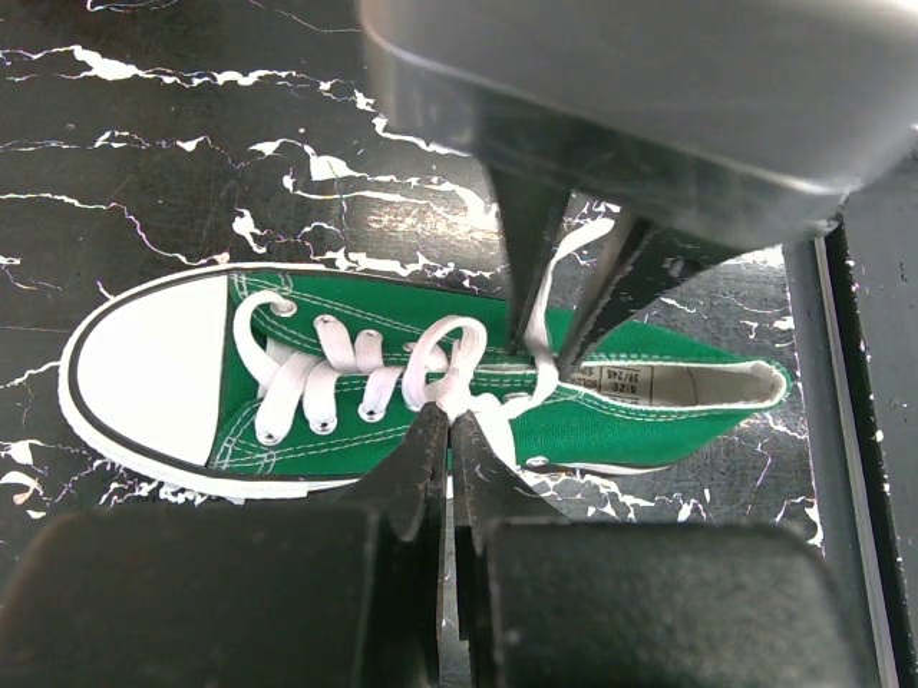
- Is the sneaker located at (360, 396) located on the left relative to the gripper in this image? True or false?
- True
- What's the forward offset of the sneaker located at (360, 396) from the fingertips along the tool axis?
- Close to 32 mm.
